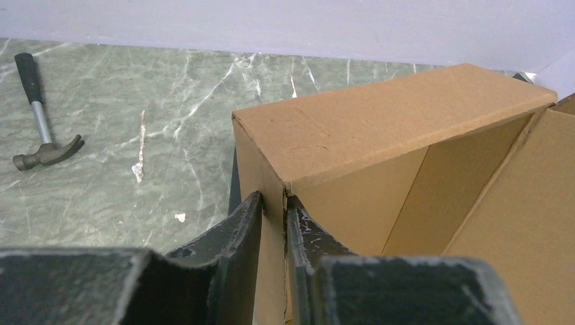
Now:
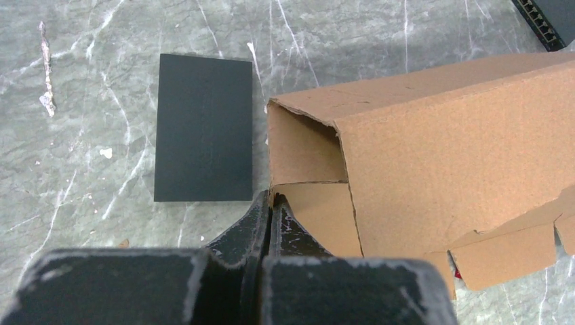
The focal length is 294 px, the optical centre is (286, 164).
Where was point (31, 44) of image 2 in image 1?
[133, 126]
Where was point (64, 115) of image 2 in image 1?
[149, 182]
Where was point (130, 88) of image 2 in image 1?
[206, 163]
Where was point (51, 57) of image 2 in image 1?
[147, 136]
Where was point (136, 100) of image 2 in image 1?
[210, 173]
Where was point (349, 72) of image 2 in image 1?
hidden
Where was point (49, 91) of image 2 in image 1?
[140, 161]
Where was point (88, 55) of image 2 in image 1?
[175, 135]
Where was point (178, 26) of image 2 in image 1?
hidden
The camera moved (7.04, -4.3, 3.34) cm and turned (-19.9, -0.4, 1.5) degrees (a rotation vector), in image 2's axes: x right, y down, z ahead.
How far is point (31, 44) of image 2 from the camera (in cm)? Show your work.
Match in image 1: (133, 126)
Lens distortion: small
Corrected for the turn = (133, 126) rotated by (19.9, 0.4, -1.5) degrees = (116, 18)
Shift in x = 116 − 31 = 85 px
Pixels from centre = 116 − 286 = -170 px
Depth = (focal length × move right − pixels from centre × move ahead) ÷ shift = (294 × 7.04 − (-170) × 3.34) ÷ 85 = (2069.76 − (-567.8)) ÷ 85 = 2637.56 ÷ 85 = 31.0 cm
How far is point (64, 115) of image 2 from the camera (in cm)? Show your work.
Match in image 1: (149, 182)
Lens distortion: small
Corrected for the turn = (149, 182) rotated by (19.9, 0.4, -1.5) degrees = (145, 81)
Shift in x = 145 − 64 = 81 px
Pixels from centre = 145 − 286 = -141 px
Depth = (focal length × move right − pixels from centre × move ahead) ÷ shift = (294 × 7.04 − (-141) × 3.34) ÷ 81 = (2069.76 − (-470.94)) ÷ 81 = 2540.7 ÷ 81 = 31.4 cm
